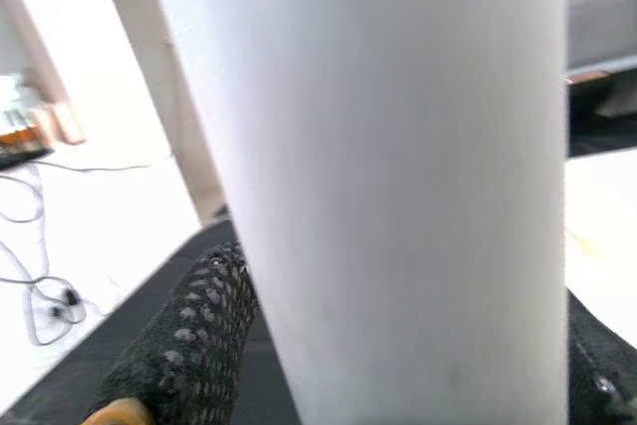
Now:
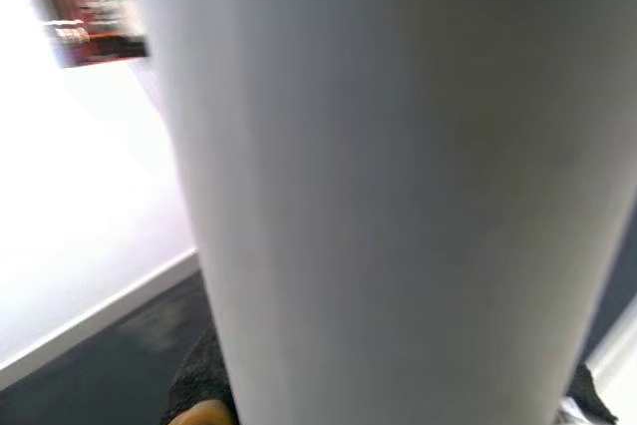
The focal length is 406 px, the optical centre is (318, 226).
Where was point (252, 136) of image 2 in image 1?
out of view
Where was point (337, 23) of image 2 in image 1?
out of view
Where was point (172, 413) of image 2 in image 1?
on the gripper
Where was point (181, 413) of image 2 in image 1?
on the gripper
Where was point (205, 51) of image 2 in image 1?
out of view
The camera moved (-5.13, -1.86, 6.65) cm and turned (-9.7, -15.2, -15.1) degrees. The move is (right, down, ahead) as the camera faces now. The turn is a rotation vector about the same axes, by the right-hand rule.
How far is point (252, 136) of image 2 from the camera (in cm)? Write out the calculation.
Match in image 1: out of view, so can't triangulate
Depth ≈ 4.3 cm
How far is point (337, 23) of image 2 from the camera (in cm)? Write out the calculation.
Match in image 1: out of view, so can't triangulate
Depth ≈ 3.6 cm
